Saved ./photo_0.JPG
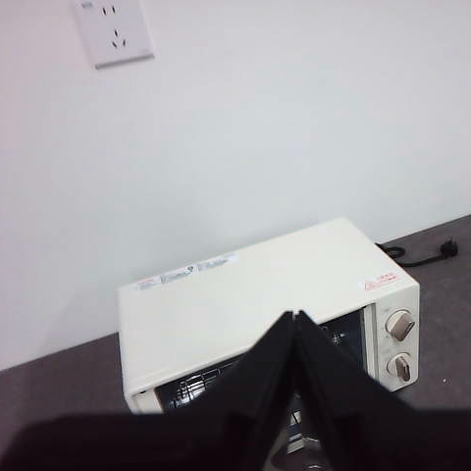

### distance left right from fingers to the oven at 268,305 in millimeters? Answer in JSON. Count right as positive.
{"right_mm": -33}

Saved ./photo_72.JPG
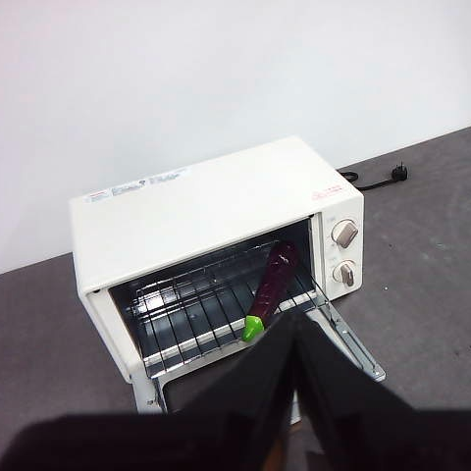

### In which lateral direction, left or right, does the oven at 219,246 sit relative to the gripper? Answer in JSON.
{"estimate": "left"}

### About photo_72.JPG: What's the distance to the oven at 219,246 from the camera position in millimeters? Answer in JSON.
{"estimate_mm": 521}

